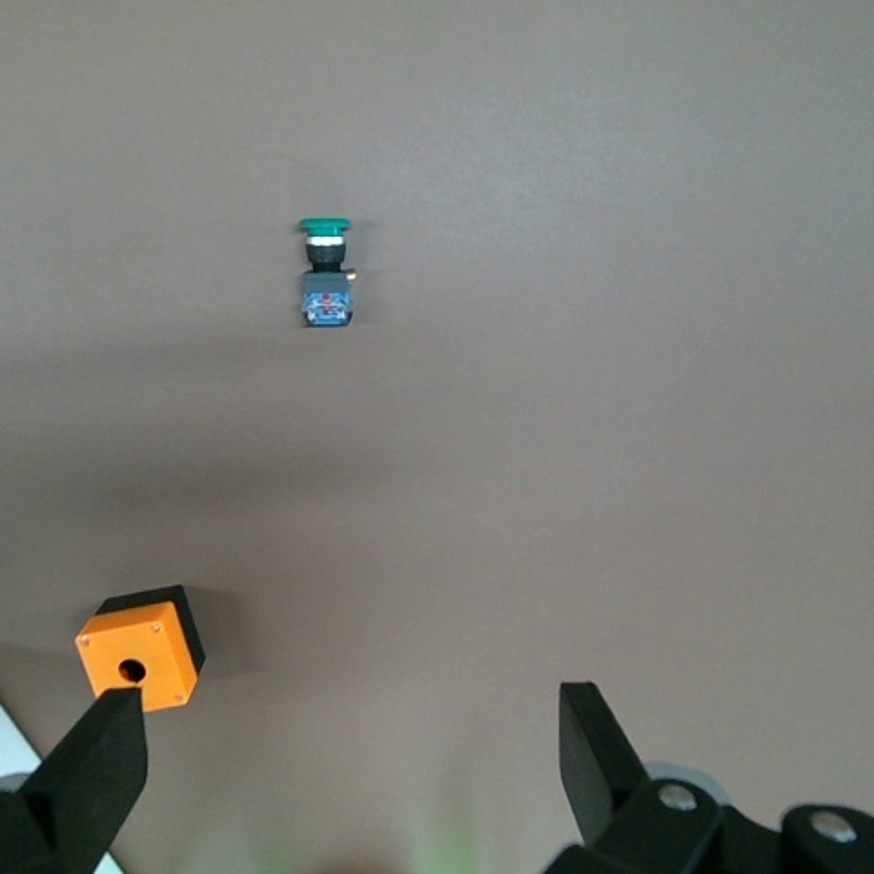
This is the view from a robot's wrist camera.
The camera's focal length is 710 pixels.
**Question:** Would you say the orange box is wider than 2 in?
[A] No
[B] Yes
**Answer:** [B] Yes

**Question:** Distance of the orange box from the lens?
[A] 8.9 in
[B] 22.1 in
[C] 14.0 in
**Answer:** [B] 22.1 in

